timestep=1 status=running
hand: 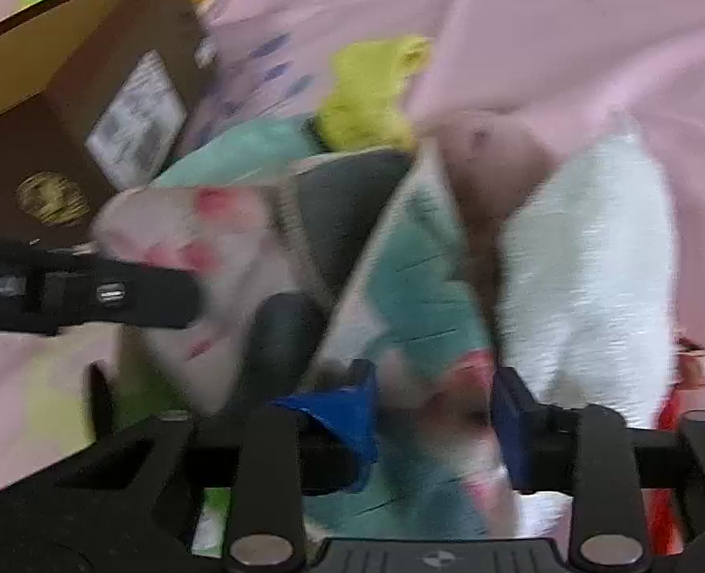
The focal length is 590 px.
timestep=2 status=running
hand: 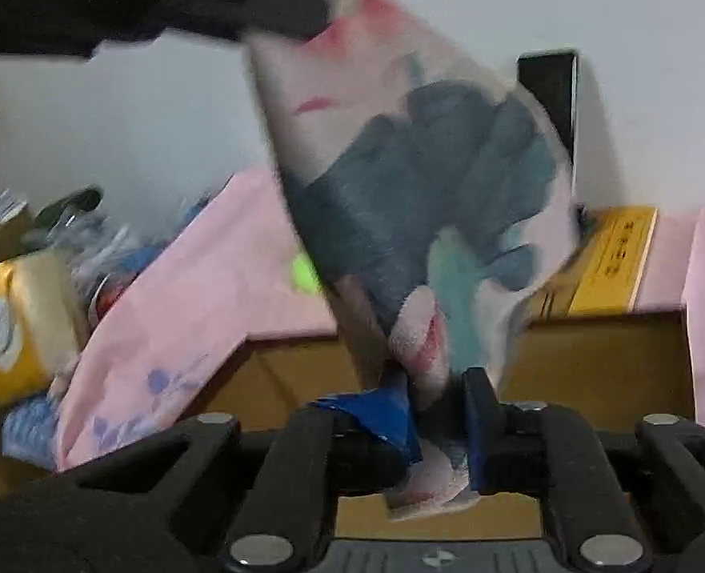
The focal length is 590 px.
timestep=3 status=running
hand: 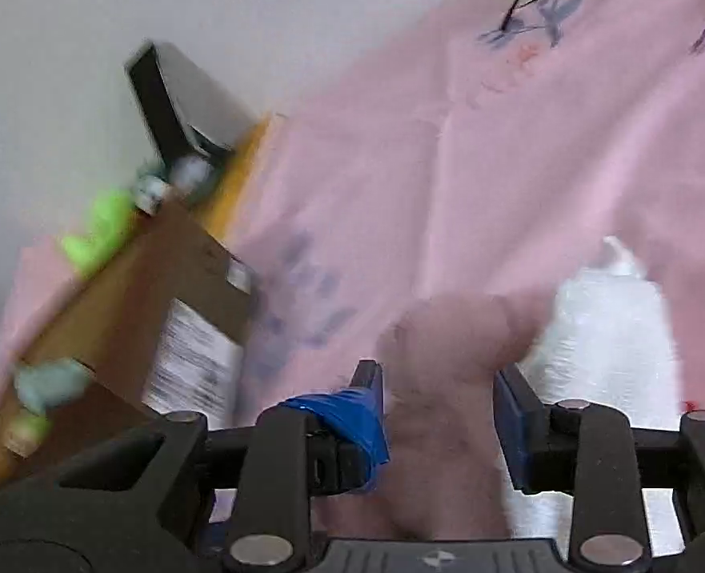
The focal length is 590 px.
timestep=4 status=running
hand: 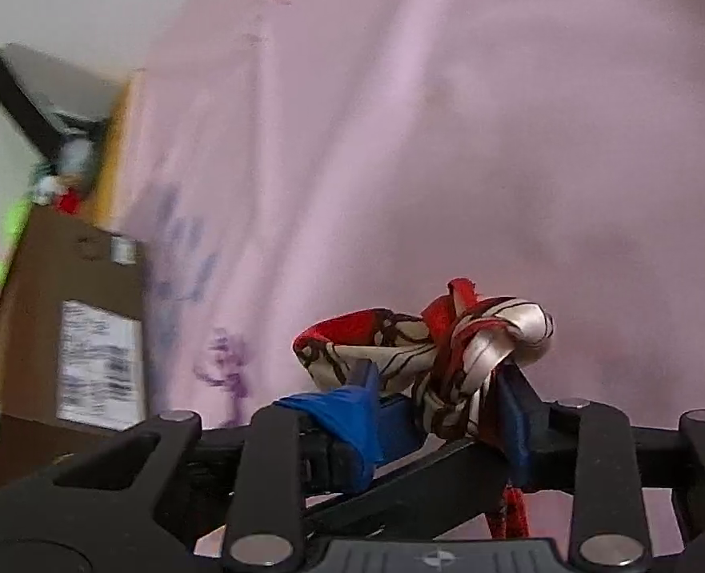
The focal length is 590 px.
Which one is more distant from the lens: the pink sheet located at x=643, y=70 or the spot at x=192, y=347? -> spot at x=192, y=347
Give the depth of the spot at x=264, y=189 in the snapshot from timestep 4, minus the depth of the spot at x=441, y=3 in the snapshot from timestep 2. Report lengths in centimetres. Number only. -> -25.5
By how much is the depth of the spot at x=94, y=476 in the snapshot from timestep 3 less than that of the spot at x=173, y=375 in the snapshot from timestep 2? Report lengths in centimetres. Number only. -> 52.0
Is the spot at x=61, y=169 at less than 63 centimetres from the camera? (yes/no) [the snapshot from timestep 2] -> No.
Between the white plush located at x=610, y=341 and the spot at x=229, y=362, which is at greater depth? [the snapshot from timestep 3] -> spot at x=229, y=362
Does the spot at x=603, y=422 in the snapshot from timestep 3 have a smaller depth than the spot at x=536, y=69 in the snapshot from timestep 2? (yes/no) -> Yes.
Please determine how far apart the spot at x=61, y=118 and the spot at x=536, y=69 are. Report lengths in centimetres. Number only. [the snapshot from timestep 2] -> 103.2
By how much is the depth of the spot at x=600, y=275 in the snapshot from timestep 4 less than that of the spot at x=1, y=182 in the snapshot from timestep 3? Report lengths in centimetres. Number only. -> 79.8
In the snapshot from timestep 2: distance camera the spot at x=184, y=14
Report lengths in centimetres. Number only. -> 12.4
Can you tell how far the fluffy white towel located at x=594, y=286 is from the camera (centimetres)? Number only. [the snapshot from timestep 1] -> 16.0
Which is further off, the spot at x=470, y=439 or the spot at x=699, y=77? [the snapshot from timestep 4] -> spot at x=699, y=77
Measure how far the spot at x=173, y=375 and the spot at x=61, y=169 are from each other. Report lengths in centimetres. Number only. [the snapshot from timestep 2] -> 90.1
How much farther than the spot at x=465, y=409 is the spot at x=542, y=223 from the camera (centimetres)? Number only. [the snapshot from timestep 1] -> 3.0
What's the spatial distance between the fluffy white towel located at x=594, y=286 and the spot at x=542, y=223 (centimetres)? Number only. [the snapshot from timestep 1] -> 4.0
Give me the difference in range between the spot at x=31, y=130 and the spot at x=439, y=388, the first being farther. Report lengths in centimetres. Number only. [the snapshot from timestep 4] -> 55.8
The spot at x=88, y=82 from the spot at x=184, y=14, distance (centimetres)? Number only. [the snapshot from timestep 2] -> 106.5
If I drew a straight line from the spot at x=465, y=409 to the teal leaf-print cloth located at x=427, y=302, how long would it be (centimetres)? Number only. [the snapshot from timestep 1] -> 3.7
